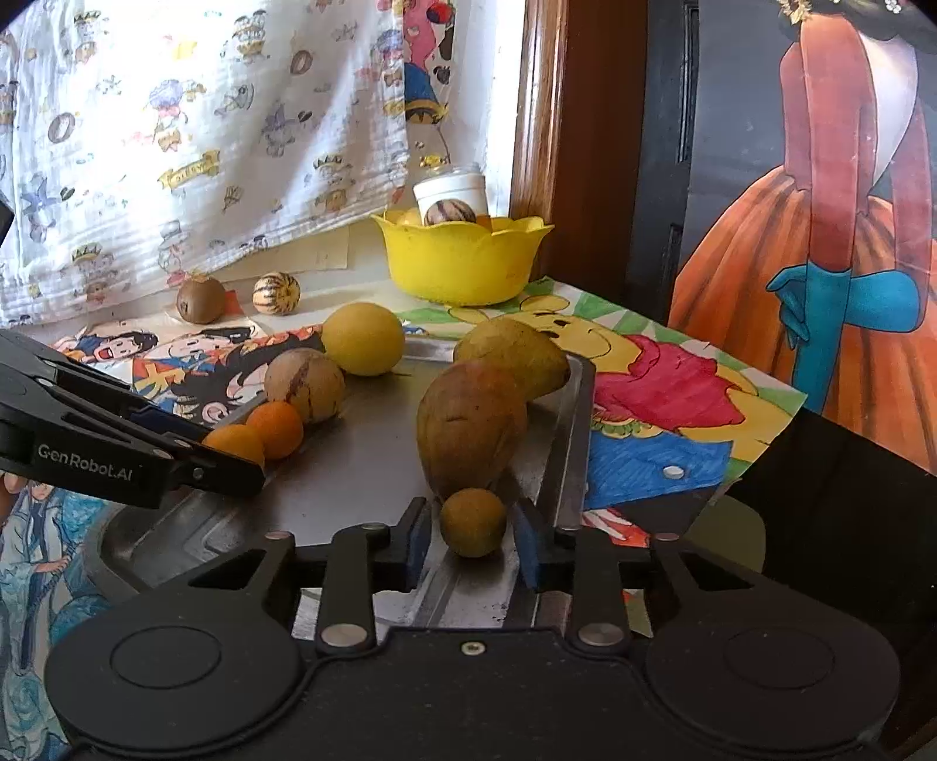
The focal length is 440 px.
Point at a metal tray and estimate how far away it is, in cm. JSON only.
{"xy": [356, 469], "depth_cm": 22.0}
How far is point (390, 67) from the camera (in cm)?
42.7
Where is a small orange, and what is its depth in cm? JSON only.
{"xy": [278, 421], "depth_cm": 21.4}
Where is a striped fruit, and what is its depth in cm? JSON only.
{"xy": [278, 289], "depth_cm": 42.0}
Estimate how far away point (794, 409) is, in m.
0.315
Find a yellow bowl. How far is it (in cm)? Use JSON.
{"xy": [450, 263], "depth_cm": 43.5}
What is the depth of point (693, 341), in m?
0.431
